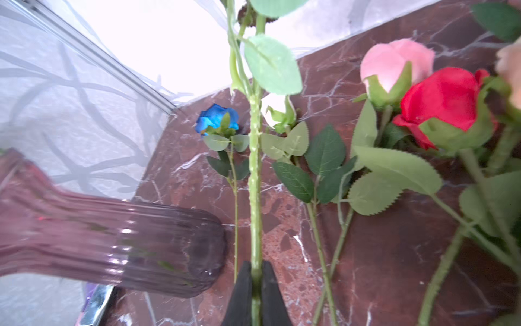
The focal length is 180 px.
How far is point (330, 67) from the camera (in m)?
0.273
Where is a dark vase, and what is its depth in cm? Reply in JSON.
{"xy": [132, 245], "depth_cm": 17.6}
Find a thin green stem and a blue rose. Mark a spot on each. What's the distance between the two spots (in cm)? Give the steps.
Thin green stem: at (447, 259), depth ≈ 12.2 cm
Blue rose: at (210, 117), depth ≈ 31.2 cm
Gap in the image plane ≈ 24.4 cm
Depth gap = 31.2 − 12.2 = 19.0 cm
Straight-line distance = √(gap in the image plane² + depth gap²) = √(24.4² + 19.0²) = 30.9 cm
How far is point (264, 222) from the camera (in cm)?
23.3
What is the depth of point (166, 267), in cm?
20.1
